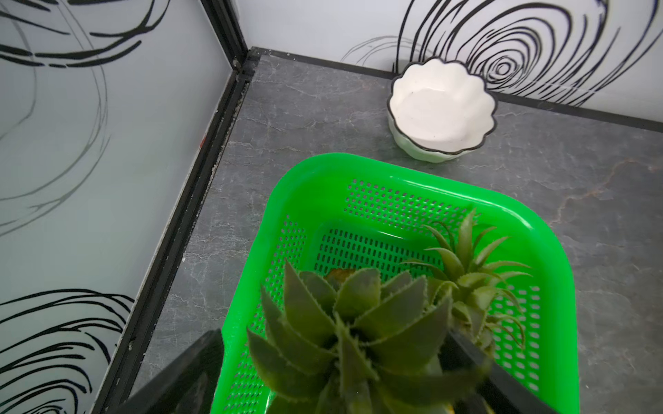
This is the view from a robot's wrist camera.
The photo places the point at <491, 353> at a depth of 188 millimeters.
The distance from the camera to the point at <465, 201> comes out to 214 millimeters.
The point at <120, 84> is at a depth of 251 millimeters.
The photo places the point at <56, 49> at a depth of 198 millimeters.
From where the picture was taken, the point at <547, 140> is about 336 millimeters away.
